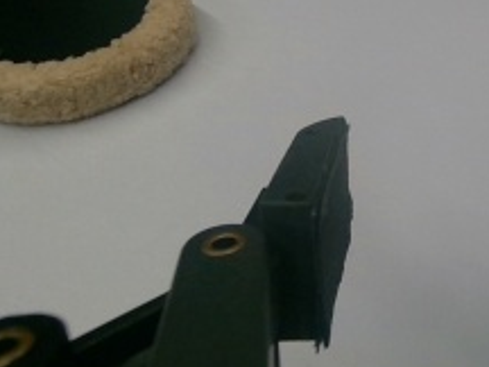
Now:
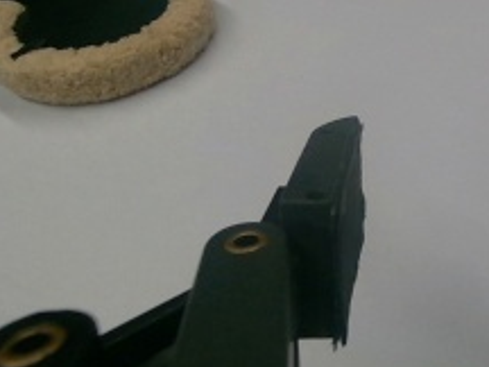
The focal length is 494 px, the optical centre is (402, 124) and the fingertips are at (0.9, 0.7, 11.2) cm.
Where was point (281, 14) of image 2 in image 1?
[270, 27]
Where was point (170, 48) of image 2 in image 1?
[142, 65]
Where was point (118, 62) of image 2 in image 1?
[82, 80]
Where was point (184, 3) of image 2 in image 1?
[161, 14]
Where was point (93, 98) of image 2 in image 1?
[53, 118]
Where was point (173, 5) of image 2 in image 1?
[149, 16]
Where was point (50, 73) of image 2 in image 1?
[3, 91]
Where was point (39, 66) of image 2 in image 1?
out of view
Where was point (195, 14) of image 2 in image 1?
[173, 27]
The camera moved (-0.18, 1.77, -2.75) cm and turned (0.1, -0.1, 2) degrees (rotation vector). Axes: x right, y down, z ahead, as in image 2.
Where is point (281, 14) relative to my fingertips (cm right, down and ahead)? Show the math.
Match in image 1: (270, 27)
Lens distortion: small
Corrected for the turn = (270, 27) rotated by (-0.1, 0.1, -2) degrees = (268, 33)
Parallax in y = 33 - 14 = 19 px
Pixels from centre = 33 - 124 = -91 px
Depth = (focal length * move down - pixels from centre * move ahead) / parallax = (494 * 1.77 - (-91) * (-2.75)) / 19 = (874.38 - 250.25) / 19 = 624.13 / 19 = 32.8 cm
Right of the camera = (x - centre x) * depth / focal length = (281 - 402) * 32.8 / 494 = -8.0 cm
Down from the camera = (y - centre y) * depth / focal length = (14 - 124) * 32.8 / 494 = -7.3 cm
From the fingertips = (right, down, depth) - fingertips = (-8.0, -7.3, 32.8) - (0.9, 0.7, 11.2) = (-8.9, -8.0, 21.6) cm
Between the fingers? no
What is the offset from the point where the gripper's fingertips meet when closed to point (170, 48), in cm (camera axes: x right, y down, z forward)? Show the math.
Match in image 1: (142, 65)
Lens distortion: small
Corrected for the turn = (142, 65) rotated by (-0.1, 0.1, -2) degrees = (141, 75)
Parallax in x = 141 - 170 = -29 px
Pixels from centre = 141 - 402 = -261 px
Depth = (focal length * move right - pixels from centre * move ahead) / parallax = (494 * (-0.18) - (-261) * (-2.75)) / (-29) = (-88.92 - 717.75) / (-29) = -806.67 / (-29) = 27.8 cm
Right of the camera = (x - centre x) * depth / focal length = (170 - 402) * 27.8 / 494 = -13.1 cm
Down from the camera = (y - centre y) * depth / focal length = (48 - 124) * 27.8 / 494 = -4.3 cm
From the fingertips = (right, down, depth) - fingertips = (-13.1, -4.3, 27.8) - (0.9, 0.7, 11.2) = (-14.0, -5.0, 16.6) cm
Between the fingers? no
